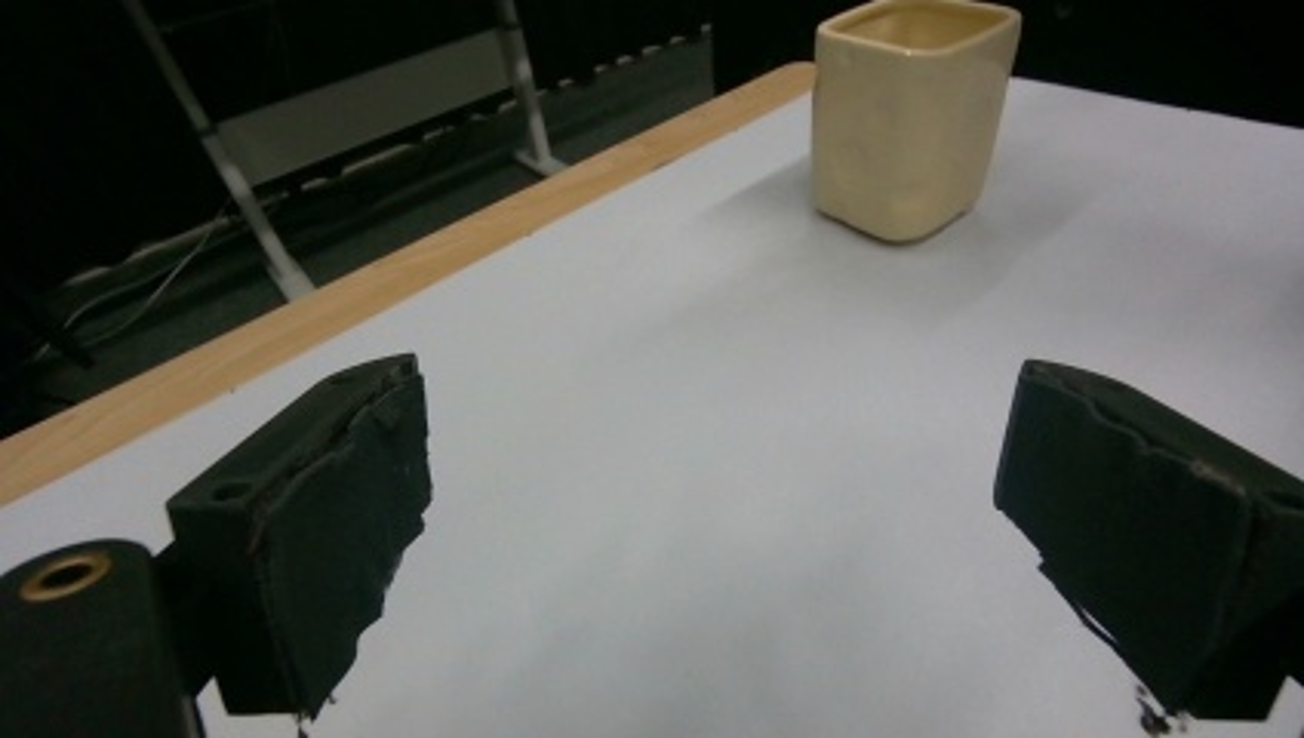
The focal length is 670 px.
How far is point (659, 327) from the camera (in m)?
0.363
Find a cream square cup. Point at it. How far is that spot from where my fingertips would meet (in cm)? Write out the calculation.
Where the fingertips would meet: pixel (708, 414), depth: about 11.4 cm
Cream square cup: pixel (911, 53), depth: about 31.8 cm
Ahead = object depth - fingertip depth = 31.8 - 11.4 = 20.4 cm
Right of the fingertips: about 11.5 cm
Down from the fingertips: about -15.9 cm
Straight-line distance = sqrt(ahead^2 + right^2 + down^2) = sqrt(20.4^2 + 11.5^2 + (-15.9)^2) = 28.3 cm
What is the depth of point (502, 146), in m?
2.101
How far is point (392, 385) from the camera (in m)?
0.084
